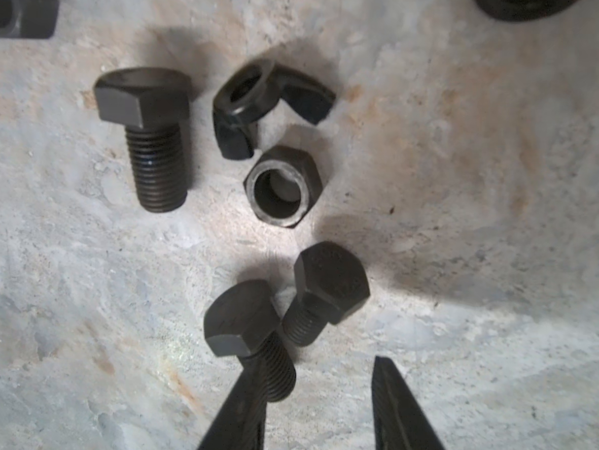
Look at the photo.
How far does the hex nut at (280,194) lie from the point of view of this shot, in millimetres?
109 mm

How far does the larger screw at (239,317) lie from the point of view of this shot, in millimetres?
110 mm

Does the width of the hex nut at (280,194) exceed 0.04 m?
no

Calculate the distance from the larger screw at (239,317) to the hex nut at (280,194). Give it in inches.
1.5 in

